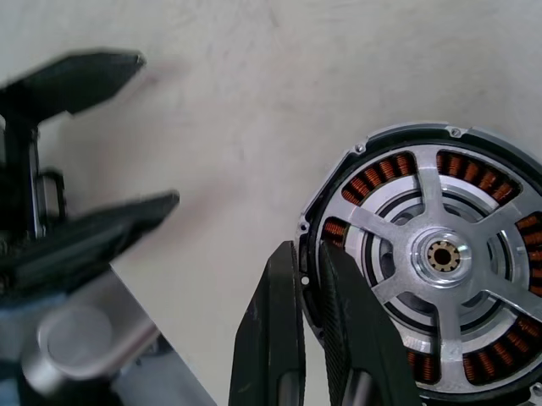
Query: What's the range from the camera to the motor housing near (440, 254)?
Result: Roughly 9.0cm
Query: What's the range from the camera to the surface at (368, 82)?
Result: Roughly 15.2cm
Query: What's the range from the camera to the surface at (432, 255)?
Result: Roughly 8.9cm
